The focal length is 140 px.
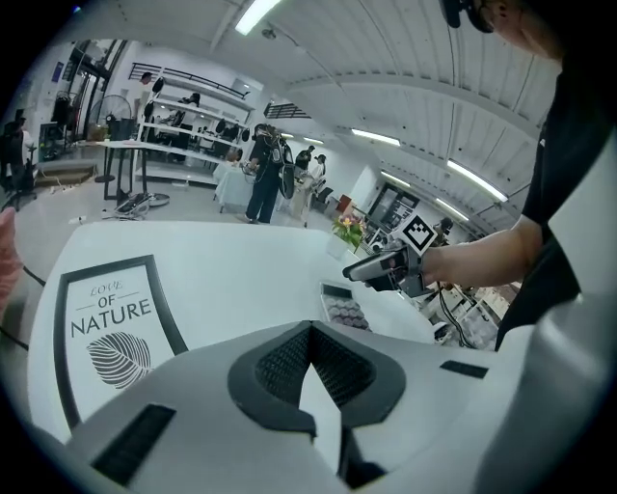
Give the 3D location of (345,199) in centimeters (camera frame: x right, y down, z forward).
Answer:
(135.7, -180.7, 501.4)

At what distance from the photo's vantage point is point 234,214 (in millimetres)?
2210

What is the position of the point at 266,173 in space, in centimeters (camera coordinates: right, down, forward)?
(-53.3, -98.0, 171.5)

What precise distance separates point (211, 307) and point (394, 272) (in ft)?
1.101

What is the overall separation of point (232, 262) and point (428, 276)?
0.394 m

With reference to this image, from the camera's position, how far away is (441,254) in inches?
9.19

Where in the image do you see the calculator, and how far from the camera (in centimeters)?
[343,307], 25.5 centimeters

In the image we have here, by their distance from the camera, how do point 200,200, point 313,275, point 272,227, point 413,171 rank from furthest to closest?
point 413,171 → point 200,200 → point 272,227 → point 313,275

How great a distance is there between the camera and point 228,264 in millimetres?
248

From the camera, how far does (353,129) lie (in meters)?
2.785

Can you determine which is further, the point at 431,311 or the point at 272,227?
the point at 431,311

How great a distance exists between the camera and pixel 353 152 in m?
4.474

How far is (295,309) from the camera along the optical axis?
239 millimetres

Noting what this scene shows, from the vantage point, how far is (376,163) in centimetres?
433.6

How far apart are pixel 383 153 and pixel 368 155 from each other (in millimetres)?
544

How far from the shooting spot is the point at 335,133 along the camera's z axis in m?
3.849

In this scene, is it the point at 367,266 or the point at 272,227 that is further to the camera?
the point at 272,227

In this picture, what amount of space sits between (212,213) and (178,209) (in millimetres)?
490
